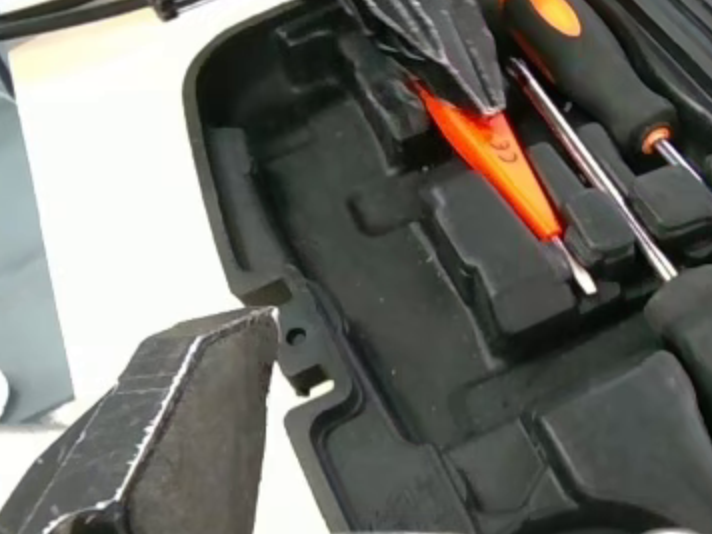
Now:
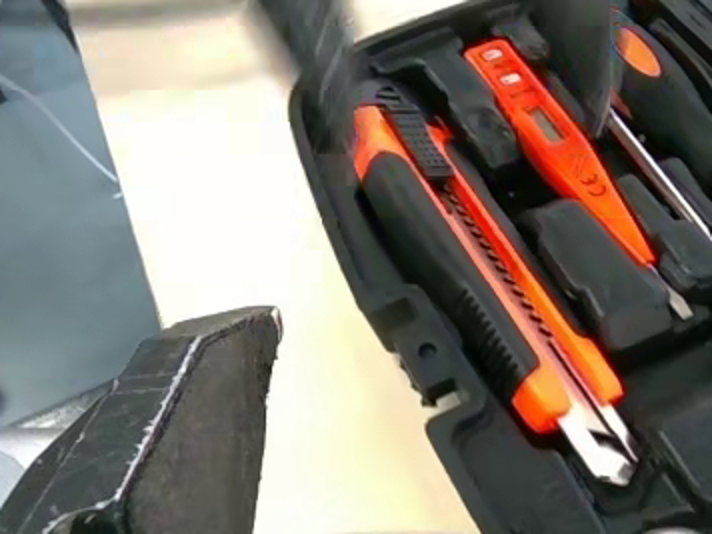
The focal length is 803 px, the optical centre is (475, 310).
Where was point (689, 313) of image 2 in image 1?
[594, 290]
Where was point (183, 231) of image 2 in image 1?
[83, 216]
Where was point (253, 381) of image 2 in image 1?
on the gripper
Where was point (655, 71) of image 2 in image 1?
[575, 30]
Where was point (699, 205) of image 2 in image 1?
[615, 172]
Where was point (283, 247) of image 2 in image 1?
[182, 230]
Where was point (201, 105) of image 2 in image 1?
[115, 85]
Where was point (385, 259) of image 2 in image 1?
[269, 238]
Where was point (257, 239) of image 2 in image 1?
[157, 222]
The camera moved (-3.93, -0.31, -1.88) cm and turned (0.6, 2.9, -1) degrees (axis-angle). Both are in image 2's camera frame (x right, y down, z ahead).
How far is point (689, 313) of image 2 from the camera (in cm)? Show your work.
Match in image 1: (594, 290)
Lens distortion: small
Without the rotation = (594, 290) rotated by (-0.6, -2.9, 1) degrees = (553, 300)
Shift in x = 553 − 689 = -136 px
Pixels from centre = 553 − 475 = 78 px
Depth = (focal length × move right − pixels from centre × move ahead) ÷ shift = (803 × (-3.93) − 78 × (-1.88)) ÷ (-136) = (-3155.79 − (-146.64)) ÷ (-136) = -3009.15 ÷ (-136) = 22.1 cm
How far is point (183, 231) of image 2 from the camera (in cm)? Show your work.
Match in image 1: (83, 216)
Lens distortion: small
Without the rotation = (83, 216) rotated by (-0.6, -2.9, 1) degrees = (34, 215)
Shift in x = 34 − 183 = -149 px
Pixels from centre = 34 − 475 = -441 px
Depth = (focal length × move right − pixels from centre × move ahead) ÷ shift = (803 × (-3.93) − (-441) × (-1.88)) ÷ (-149) = (-3155.79 − 829.08) ÷ (-149) = -3984.87 ÷ (-149) = 26.7 cm
